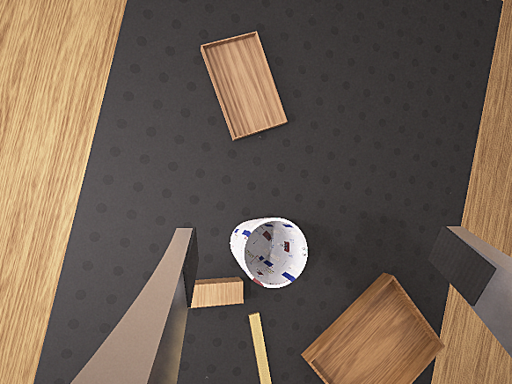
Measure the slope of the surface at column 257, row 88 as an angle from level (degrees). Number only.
0
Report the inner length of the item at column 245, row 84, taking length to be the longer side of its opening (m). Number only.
0.13
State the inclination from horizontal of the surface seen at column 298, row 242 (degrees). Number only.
87
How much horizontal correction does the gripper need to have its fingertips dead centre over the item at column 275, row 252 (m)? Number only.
0.07
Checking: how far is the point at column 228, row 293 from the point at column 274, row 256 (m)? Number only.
0.08
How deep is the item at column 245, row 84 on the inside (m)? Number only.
0.01
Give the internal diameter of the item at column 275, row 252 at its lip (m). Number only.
0.07
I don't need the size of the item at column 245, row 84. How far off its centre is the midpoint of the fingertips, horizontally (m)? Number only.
0.19
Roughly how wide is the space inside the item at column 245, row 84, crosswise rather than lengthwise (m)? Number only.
0.08
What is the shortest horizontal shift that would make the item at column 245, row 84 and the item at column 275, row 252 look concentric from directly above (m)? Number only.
0.22
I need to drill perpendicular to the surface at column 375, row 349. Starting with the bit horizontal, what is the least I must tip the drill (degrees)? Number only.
90
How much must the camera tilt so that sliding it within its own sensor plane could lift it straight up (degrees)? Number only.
73
